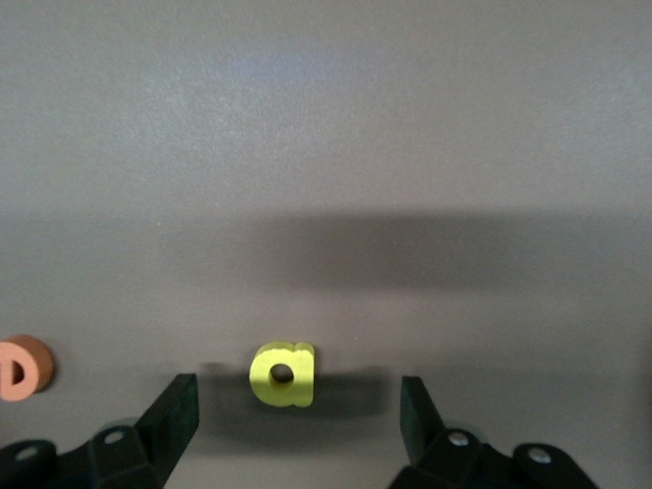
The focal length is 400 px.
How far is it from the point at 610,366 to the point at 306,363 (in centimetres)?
12.2

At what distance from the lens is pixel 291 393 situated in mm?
154

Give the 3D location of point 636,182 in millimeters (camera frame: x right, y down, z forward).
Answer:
(115, -24, 145)

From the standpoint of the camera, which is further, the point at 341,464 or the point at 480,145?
the point at 341,464

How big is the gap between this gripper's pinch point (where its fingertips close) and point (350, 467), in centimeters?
4.0

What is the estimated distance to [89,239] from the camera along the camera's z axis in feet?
0.505

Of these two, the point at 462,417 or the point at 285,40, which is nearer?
the point at 285,40

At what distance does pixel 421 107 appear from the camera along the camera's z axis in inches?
5.64

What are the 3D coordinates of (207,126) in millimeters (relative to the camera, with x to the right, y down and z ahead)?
(-45, -44, 146)

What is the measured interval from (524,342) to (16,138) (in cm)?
21.3

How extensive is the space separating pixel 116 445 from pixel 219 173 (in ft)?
0.307

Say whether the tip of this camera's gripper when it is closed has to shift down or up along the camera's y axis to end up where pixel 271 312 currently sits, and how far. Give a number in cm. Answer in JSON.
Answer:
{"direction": "up", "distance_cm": 3.3}

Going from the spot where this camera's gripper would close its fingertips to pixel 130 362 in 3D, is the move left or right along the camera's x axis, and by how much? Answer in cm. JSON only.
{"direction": "left", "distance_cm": 7.1}

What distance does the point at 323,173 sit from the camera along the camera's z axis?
14.8 cm

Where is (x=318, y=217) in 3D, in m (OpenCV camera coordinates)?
(-0.004, -0.011, 0.150)

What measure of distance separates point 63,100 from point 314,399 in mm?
151

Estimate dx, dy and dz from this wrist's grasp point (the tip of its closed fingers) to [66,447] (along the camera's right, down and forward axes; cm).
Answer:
(-10.2, 2.7, 0.5)

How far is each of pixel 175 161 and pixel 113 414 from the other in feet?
0.361

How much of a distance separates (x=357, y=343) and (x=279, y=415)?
0.148ft

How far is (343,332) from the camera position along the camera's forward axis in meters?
0.158

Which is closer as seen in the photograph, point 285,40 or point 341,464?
point 285,40

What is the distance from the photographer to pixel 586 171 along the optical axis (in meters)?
0.145

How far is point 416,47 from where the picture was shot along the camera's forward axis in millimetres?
140

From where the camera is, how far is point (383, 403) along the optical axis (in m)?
0.162

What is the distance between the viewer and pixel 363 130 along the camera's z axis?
0.476ft
